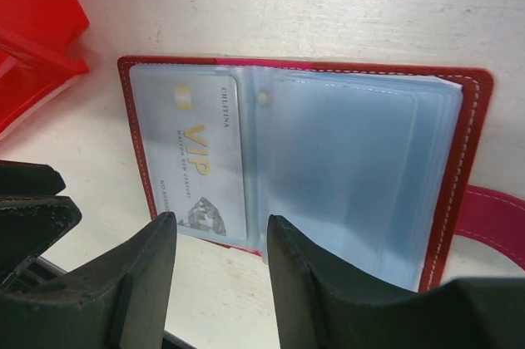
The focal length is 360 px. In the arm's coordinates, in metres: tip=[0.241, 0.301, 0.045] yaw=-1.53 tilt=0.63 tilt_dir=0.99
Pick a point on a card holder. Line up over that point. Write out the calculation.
Card holder: at (309, 146)
Where the gripper would land: (253, 187)
Gap right in the image ≈ 0.024 m
Gap up in the image ≈ 0.026 m
Image right, in the arm's axes = (cos(yaw), sin(yaw)) = (cos(-1.53), sin(-1.53)) = (0.041, -0.999)
Image up, in the arm's axes = (-sin(yaw), cos(yaw)) = (0.999, 0.041)
Move = gap right · image right + gap up · image up = 0.024 · (0.041, -0.999) + 0.026 · (0.999, 0.041) = (0.027, -0.023) m
New position = tip + move = (0.241, 0.301) + (0.027, -0.023) = (0.268, 0.278) m
Length of the move = √(0.027² + (-0.023)²) = 0.035 m
Lined up before moving (within 0.02 m)? 0.035 ≥ 0.02, so no
